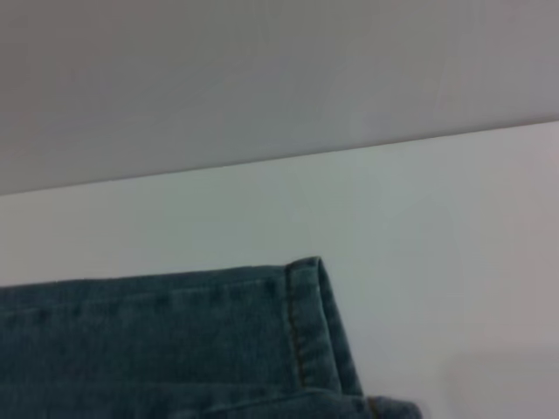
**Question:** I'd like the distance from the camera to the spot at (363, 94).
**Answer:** 0.34 metres

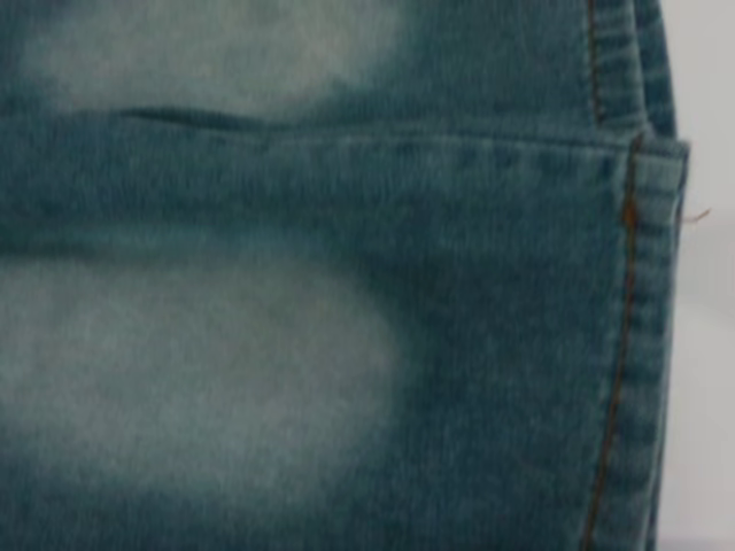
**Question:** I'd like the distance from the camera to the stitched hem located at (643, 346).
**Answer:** 0.23 metres

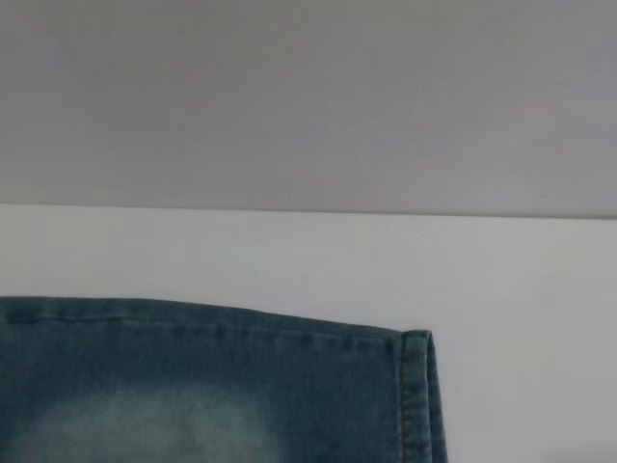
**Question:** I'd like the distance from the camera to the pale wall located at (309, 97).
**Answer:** 0.41 metres

